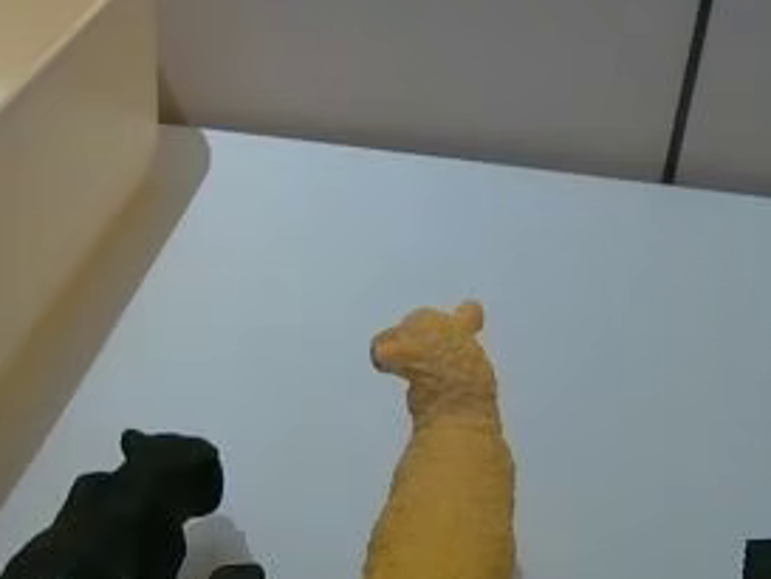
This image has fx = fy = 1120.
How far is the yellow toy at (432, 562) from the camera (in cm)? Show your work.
Actual size ≈ 2.8 cm
Edge pixels: (364, 556), (513, 570)
Apparent size = √((513 − 364)² + (570 − 556)²) = 150 px
Distance from the camera = focal length × actual size / apparent size = 1120 × 2.8 / 150 = 20.9 cm
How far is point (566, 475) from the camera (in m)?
0.29
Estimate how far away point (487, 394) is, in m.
0.23
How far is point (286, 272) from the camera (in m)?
0.34
